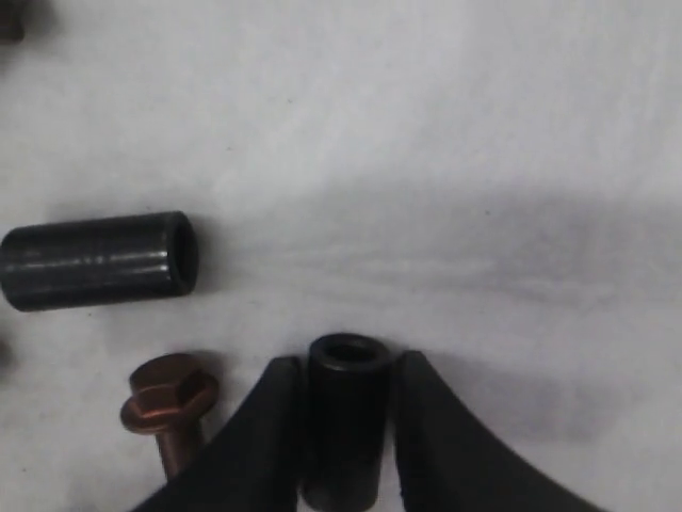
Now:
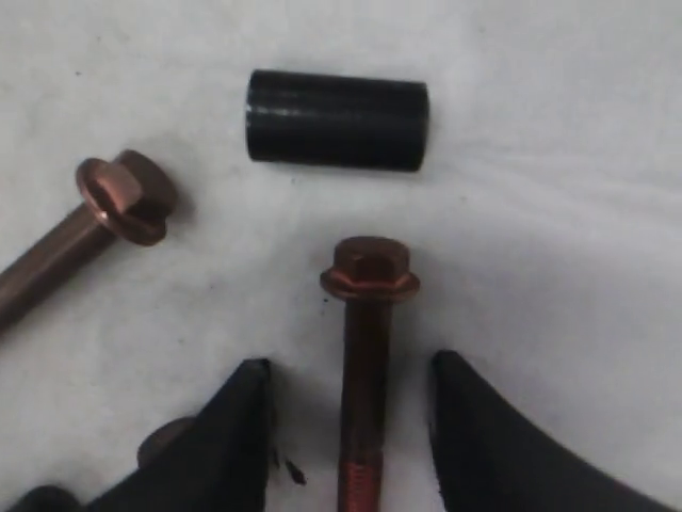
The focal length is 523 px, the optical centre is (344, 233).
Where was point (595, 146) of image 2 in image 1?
[373, 231]
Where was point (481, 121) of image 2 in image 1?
[257, 227]
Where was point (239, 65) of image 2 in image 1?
[17, 217]
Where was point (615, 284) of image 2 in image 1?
[426, 355]
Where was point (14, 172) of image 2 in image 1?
out of view
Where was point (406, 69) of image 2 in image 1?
[174, 193]
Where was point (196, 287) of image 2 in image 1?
[29, 420]
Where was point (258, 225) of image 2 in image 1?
[71, 356]
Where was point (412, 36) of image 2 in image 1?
[172, 163]
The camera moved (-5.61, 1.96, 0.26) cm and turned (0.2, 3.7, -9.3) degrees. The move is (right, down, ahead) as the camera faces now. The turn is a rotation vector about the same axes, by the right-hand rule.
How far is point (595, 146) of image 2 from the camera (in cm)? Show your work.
In image 1: (373, 231)
Lens distortion: small
Without the rotation = (373, 231) rotated by (-0.2, -3.7, 9.3) degrees = (339, 235)
Disparity in x = 339 - 595 = -256 px
Pixels from centre = 339 - 344 = -5 px
Depth = (focal length * move right - pixels from centre * move ahead) / disparity = (523 * (-5.61) - (-5) * 0.26) / (-256) = (-2934.03 - (-1.3)) / (-256) = -2932.73 / (-256) = 11.5 cm
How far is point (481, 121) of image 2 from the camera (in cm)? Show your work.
In image 1: (257, 227)
Lens distortion: small
Without the rotation = (257, 227) rotated by (-0.2, -3.7, 9.3) degrees = (224, 212)
Disparity in x = 224 - 481 = -257 px
Pixels from centre = 224 - 344 = -120 px
Depth = (focal length * move right - pixels from centre * move ahead) / disparity = (523 * (-5.61) - (-120) * 0.26) / (-257) = (-2934.03 - (-31.2)) / (-257) = -2902.83 / (-257) = 11.3 cm
